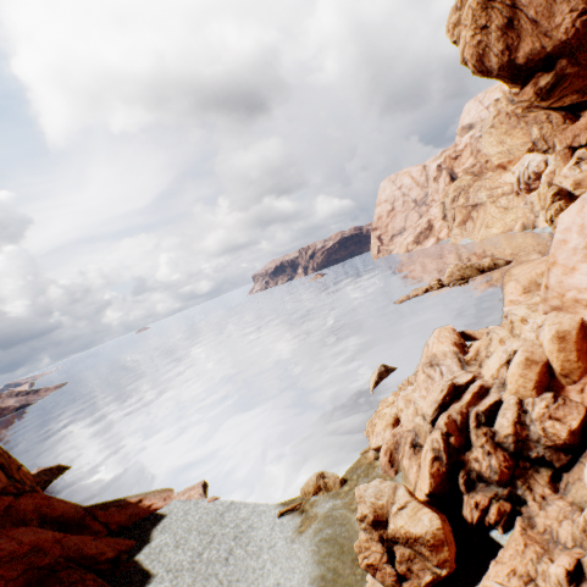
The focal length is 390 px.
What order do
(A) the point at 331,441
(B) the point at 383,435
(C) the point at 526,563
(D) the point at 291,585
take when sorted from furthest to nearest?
(A) the point at 331,441, (B) the point at 383,435, (D) the point at 291,585, (C) the point at 526,563

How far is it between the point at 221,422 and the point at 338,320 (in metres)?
30.3

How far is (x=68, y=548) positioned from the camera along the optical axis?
1828cm

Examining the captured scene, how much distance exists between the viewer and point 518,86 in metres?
41.0

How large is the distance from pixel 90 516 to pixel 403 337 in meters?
30.9

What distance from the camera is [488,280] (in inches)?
1978

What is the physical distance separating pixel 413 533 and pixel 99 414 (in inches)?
2639

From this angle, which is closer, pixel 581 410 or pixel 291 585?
pixel 581 410

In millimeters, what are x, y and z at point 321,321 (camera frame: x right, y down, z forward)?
(5146, 5016, 68445)

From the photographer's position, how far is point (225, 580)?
624 inches

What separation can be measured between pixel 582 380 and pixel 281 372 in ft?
120

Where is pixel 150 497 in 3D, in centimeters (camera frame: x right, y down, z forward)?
(-965, 1395, 2698)

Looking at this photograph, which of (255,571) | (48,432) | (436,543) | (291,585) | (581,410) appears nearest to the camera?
(436,543)

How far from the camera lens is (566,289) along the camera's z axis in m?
13.0

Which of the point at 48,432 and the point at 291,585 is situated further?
the point at 48,432

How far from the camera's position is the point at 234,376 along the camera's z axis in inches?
2156

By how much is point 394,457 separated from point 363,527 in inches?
221

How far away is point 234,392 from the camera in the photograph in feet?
154

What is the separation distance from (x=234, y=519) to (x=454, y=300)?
1443 inches

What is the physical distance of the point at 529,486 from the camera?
42.5ft

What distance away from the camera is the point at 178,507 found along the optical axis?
980 inches

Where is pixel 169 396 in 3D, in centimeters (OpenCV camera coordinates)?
(-1844, 1543, 5930)

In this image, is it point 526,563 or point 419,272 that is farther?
point 419,272
